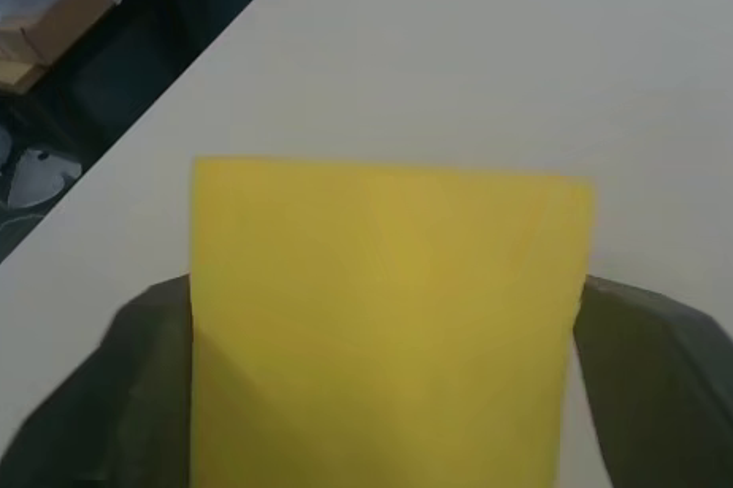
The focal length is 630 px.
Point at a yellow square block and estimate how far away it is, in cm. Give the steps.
Location: (383, 311)
Edge pixels: (194, 350), (565, 366)
Size in the image = sqrt((565 - 194)**2 + (366 - 350)**2) = 371 px
Real size ~ 5.1 cm
Depth = focal length * real size / size in the image = 630 * 5.1 / 371 = 8.7 cm
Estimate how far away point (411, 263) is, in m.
0.084
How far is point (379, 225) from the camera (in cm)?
8.4
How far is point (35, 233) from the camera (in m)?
0.256
